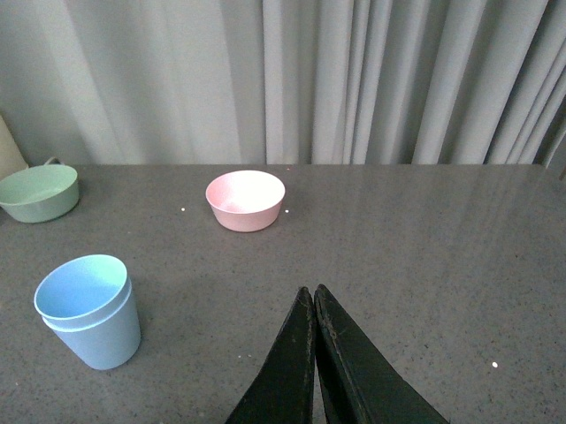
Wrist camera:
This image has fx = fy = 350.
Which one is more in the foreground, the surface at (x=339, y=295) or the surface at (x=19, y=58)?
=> The surface at (x=339, y=295).
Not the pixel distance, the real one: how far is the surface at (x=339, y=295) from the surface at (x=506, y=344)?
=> Approx. 0.183 metres.
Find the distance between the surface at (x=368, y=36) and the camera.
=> Approx. 0.550 metres.
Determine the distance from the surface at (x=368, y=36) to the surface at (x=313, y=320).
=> Approx. 0.573 metres.
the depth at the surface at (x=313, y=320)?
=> Approx. 0.082 metres.
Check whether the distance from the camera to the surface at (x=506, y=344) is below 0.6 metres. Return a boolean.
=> True
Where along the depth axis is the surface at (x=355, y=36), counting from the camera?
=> Approx. 0.544 metres.
